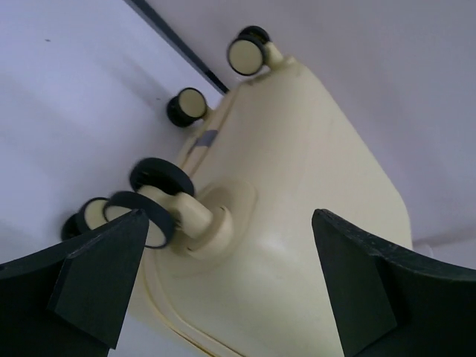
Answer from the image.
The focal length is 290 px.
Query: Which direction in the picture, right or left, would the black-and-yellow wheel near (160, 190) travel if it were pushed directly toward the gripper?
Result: Right.
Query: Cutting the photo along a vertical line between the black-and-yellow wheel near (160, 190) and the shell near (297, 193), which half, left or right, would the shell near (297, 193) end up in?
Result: Right.
